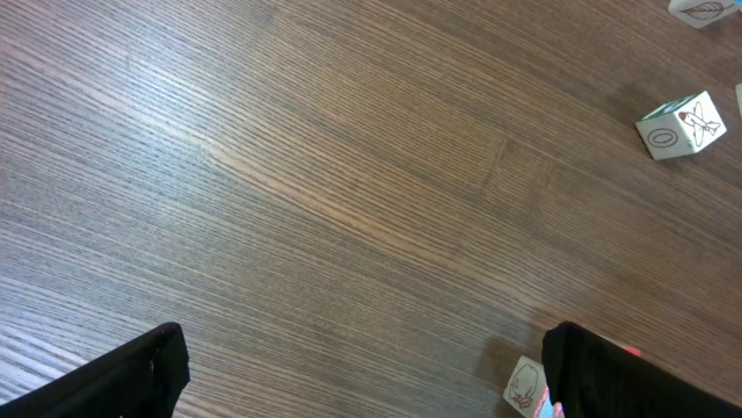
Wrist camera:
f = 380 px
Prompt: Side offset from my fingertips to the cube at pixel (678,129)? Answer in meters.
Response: right by 0.197 meters

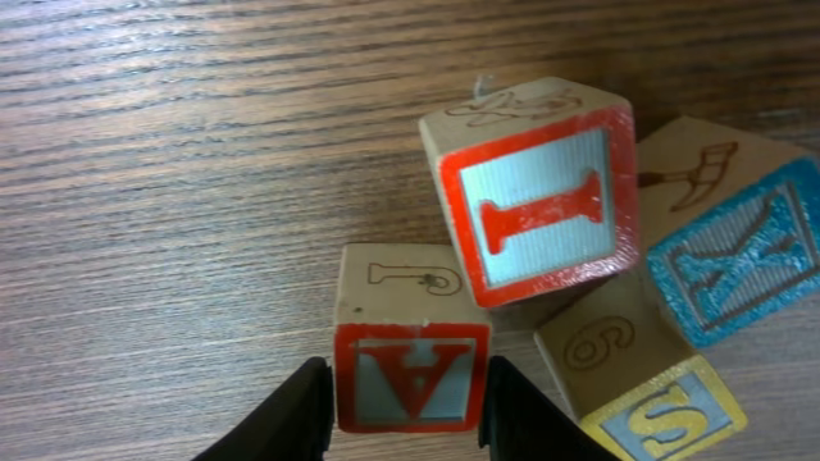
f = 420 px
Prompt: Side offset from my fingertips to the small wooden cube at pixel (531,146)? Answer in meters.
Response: right by 0.019 meters

